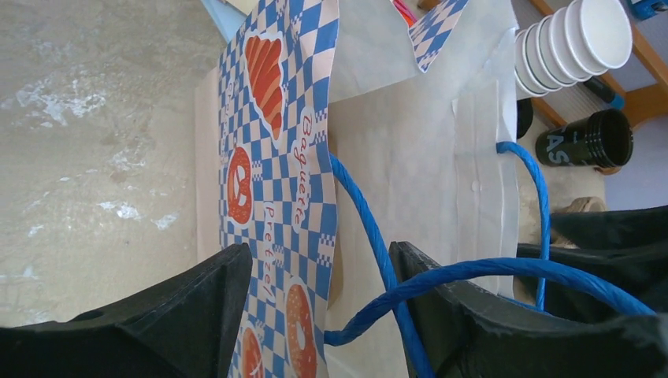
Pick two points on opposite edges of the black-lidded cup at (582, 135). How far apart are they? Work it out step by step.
Actual span ≈ 7.0 cm
Edge pixels: (580, 119), (587, 165)
Apparent span = √((587 − 580)² + (165 − 119)²) = 47 px
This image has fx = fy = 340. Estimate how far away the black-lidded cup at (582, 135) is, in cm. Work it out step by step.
Distance from the camera = focal length × actual span / apparent span = 340 × 7.0 / 47 = 50.6 cm
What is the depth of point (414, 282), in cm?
9.9
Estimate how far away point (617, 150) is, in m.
0.52
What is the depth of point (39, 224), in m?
0.31
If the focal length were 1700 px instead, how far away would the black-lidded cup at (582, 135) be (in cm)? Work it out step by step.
Distance from the camera = focal length × actual span / apparent span = 1700 × 7.0 / 47 = 253.2 cm
